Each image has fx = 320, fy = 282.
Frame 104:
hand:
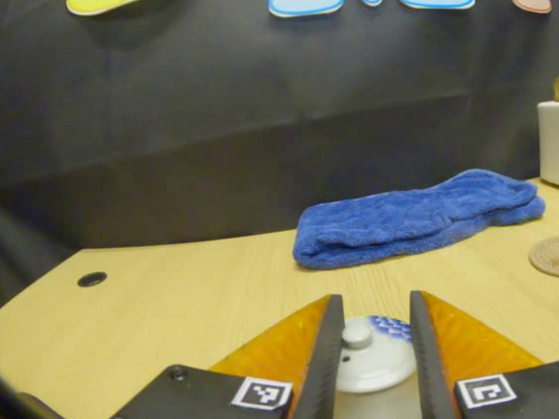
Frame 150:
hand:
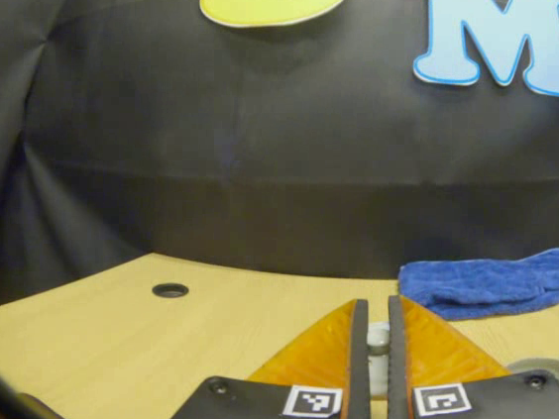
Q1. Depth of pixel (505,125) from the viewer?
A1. 43.0 cm

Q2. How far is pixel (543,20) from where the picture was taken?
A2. 35.7 cm

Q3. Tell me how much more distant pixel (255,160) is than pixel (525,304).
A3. 21.4 cm

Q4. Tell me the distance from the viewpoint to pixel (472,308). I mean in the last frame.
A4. 34.9 cm

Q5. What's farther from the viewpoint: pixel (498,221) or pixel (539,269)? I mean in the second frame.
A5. pixel (498,221)

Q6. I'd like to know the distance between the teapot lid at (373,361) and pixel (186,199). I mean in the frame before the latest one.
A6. 47.3 cm

